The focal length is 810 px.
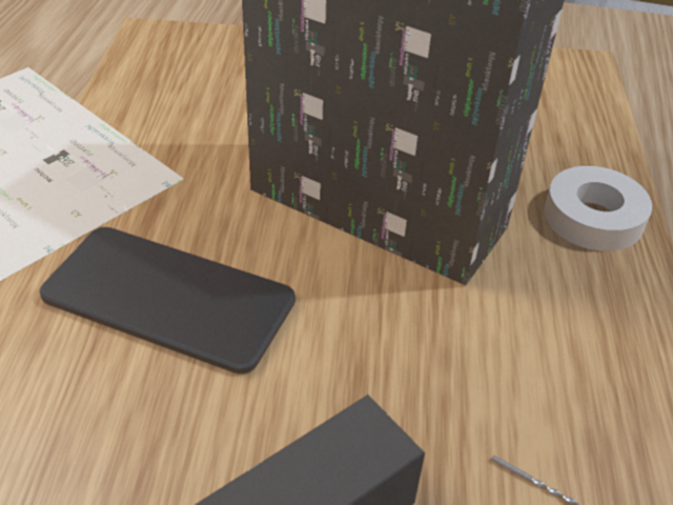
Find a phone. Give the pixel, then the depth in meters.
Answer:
(170, 298), 0.490 meters

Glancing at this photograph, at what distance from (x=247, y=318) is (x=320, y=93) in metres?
0.14

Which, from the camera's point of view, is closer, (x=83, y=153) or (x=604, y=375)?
(x=604, y=375)

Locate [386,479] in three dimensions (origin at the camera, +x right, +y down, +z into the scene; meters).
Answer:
(0.022, 0.102, 0.364)

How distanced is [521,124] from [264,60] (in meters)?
0.16

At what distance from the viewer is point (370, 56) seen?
0.45 metres

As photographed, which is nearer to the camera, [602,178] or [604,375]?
[604,375]

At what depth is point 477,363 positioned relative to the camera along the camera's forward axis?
47.4cm

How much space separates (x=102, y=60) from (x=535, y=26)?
16.50 inches

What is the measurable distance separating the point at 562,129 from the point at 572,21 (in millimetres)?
190

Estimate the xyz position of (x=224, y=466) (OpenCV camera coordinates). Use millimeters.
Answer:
(-58, 111, 418)

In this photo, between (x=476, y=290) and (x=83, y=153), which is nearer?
(x=476, y=290)

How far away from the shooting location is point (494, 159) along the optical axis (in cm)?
45.0

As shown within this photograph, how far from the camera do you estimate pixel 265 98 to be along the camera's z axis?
1.690ft

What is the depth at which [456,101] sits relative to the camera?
438 mm

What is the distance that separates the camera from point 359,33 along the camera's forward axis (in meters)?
0.45

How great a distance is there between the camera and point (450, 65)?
42.7cm

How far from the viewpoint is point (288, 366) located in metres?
0.47
